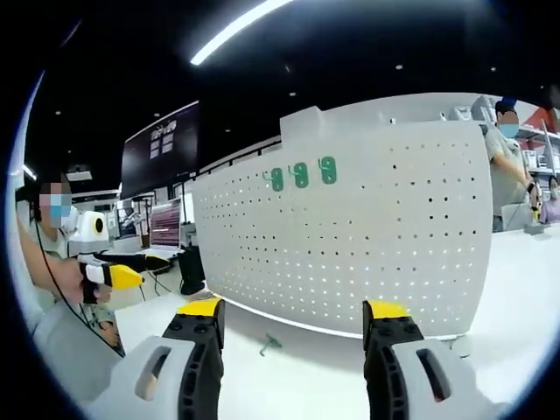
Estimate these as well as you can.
pixel (340,255) camera depth = 293 mm.
distance from camera to pixel (441,199) = 199 mm.
nearer the camera, pixel (227,66) or pixel (239,172) = Pixel (239,172).
pixel (259,162) z distance from camera = 362 mm.
less depth (pixel (146,257) vs pixel (355,122)) = Pixel (146,257).
straight-line distance pixel (227,66) to pixel (239,172) = 2358 mm.
